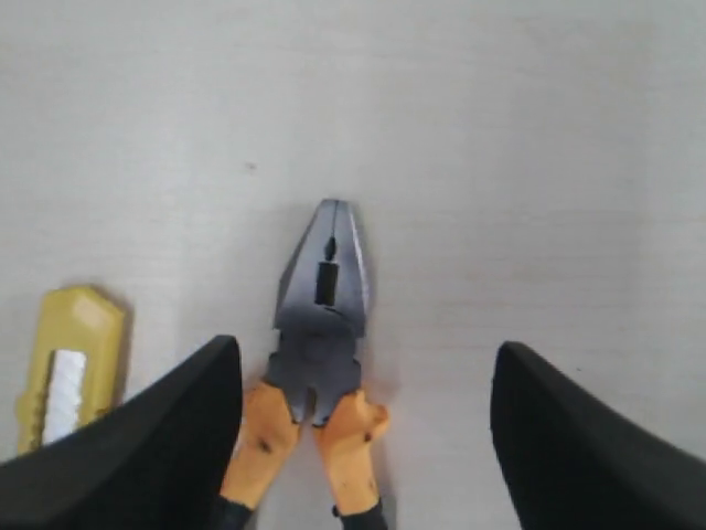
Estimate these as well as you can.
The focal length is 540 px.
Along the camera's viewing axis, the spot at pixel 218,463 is 0.106 metres out.
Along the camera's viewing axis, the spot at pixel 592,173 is 0.170 metres out.
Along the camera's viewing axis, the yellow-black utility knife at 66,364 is 0.153 metres out.
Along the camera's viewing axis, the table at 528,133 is 0.168 metres out.
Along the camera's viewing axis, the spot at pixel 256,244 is 0.168 metres out.
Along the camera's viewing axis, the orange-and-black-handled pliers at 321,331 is 0.154 metres out.
